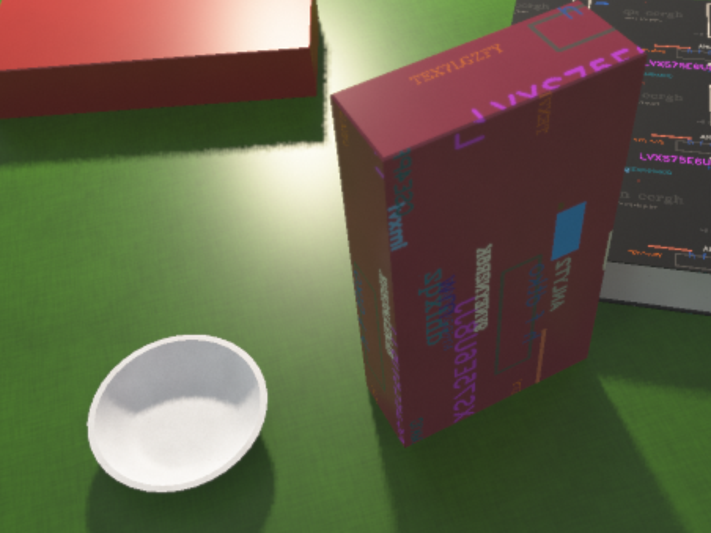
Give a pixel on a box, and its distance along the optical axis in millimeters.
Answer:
[483,211], 310 millimeters

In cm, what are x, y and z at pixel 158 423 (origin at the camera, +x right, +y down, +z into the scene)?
(-9.2, 7.3, 41.7)

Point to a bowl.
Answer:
(176, 412)

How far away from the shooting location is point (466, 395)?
1.298 ft

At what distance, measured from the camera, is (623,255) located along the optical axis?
42.5 cm

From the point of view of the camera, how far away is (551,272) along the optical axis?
0.358 m

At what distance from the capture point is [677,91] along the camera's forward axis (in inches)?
19.61

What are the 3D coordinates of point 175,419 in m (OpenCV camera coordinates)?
(-0.084, 0.071, 0.418)

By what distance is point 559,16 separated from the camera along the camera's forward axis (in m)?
0.309

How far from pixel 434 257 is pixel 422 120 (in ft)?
0.183

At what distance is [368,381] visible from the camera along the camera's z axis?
1.367 ft

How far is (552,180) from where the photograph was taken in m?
0.316

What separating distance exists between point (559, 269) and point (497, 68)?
100 millimetres

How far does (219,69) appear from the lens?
554 millimetres

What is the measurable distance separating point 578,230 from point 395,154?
0.353ft
